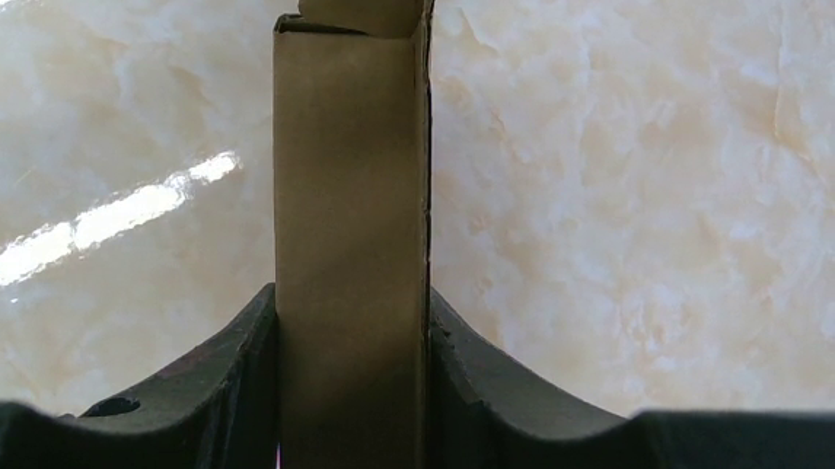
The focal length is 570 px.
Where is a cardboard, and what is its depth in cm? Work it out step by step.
Pixel: (350, 56)
Endpoints: (277, 264), (427, 266)
Apparent span = √((427 - 277)² + (266 - 264)²) = 150 px
Actual span ≈ 3.1 cm
Depth = focal length × actual span / apparent span = 570 × 3.1 / 150 = 11.8 cm
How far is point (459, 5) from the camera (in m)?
0.26
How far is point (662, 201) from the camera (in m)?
0.29
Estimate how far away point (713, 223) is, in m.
0.30
